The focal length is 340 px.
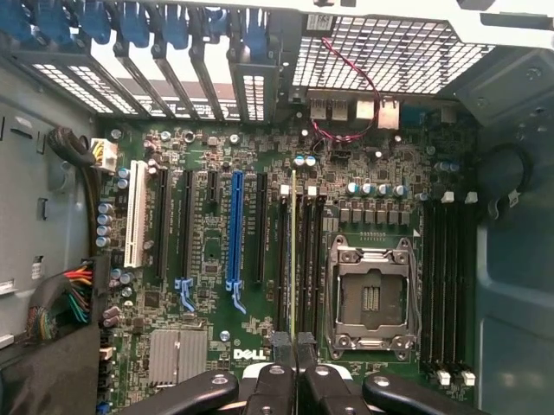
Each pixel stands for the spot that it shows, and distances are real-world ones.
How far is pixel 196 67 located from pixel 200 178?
113 mm

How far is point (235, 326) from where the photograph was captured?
0.938ft

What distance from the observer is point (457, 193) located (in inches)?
11.62

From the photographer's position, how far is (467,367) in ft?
0.92

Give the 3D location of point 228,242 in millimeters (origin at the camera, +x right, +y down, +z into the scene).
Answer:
(-41, 26, 289)

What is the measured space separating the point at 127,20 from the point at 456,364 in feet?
1.11

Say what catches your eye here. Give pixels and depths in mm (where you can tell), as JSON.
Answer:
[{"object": "ram", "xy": [293, 260]}, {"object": "processor socket", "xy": [371, 298], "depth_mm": 289}, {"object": "white end clips", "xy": [285, 188], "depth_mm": 275}, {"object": "motherboard", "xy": [209, 260], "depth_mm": 288}]

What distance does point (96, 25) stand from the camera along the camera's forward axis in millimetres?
173

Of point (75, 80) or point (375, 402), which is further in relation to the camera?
point (75, 80)

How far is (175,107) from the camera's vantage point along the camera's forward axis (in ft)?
0.87

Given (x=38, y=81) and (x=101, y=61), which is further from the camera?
(x=38, y=81)

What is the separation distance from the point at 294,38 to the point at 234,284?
185 millimetres

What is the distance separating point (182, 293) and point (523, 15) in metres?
0.28

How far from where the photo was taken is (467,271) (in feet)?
0.97

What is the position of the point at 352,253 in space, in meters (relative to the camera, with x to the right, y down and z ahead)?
(0.065, 0.036, 0.289)

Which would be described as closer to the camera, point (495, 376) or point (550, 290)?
point (550, 290)

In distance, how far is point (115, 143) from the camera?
291 mm

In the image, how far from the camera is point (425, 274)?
0.29 metres
